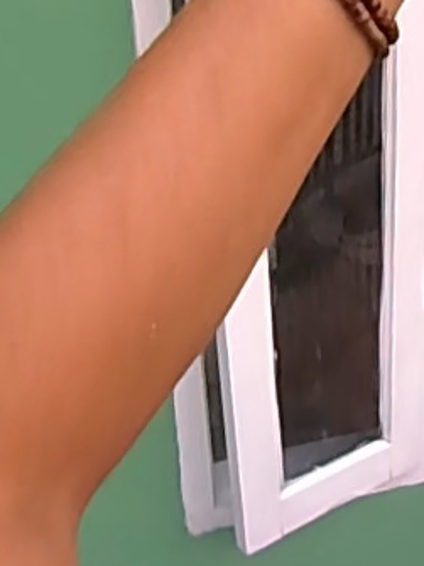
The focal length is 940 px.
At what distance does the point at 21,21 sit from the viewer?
104.1cm

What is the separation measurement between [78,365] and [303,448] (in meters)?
1.056

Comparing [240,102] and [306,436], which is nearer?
[240,102]

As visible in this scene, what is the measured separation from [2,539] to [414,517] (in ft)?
4.823

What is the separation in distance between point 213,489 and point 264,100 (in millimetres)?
1110

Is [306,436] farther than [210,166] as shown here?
Yes

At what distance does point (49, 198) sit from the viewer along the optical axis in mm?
304

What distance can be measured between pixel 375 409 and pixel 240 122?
3.598 ft

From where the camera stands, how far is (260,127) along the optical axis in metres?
0.305

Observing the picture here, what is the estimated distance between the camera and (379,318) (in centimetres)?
128.9

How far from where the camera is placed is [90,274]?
0.968 ft

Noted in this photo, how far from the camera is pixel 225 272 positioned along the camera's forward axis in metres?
0.321

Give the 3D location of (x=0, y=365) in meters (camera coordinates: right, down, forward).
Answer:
(-0.062, 0.025, 0.289)

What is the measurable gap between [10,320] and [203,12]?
0.374ft

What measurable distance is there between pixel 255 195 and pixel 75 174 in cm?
5.8

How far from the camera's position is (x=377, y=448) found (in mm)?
1372

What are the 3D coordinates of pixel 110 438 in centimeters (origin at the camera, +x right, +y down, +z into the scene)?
(-3.3, 5.2, 31.8)

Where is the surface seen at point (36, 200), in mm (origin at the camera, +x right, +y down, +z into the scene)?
(-55, -26, 306)

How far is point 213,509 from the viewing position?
136.9cm

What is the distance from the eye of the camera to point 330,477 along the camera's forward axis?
1350 millimetres
